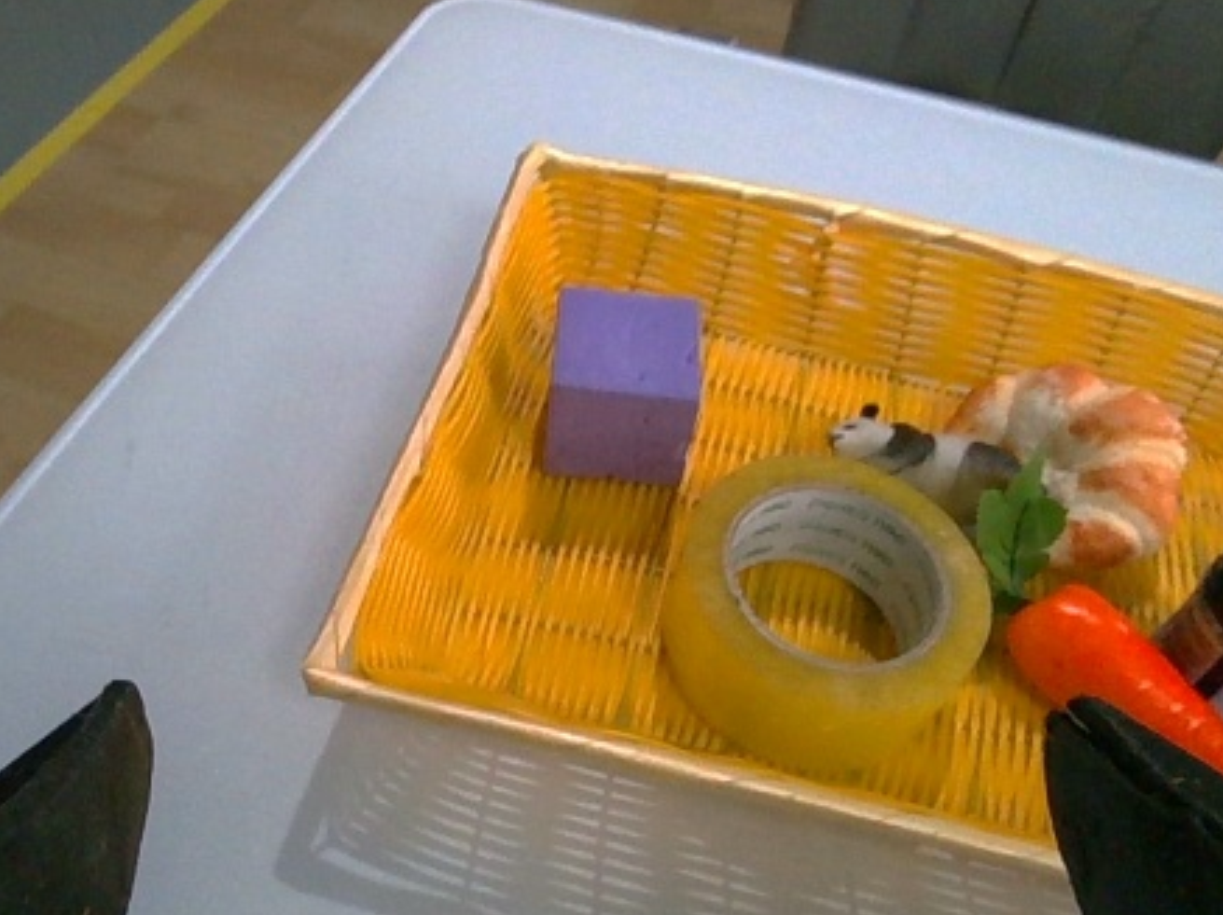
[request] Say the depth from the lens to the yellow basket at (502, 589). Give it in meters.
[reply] The depth is 0.451 meters.
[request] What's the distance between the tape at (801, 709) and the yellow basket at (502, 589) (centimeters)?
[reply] approx 13.1 centimeters
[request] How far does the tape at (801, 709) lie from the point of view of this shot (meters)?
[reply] I'd say 0.371 meters.
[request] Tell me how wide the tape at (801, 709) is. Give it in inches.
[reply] Around 4.1 inches, I'd say.
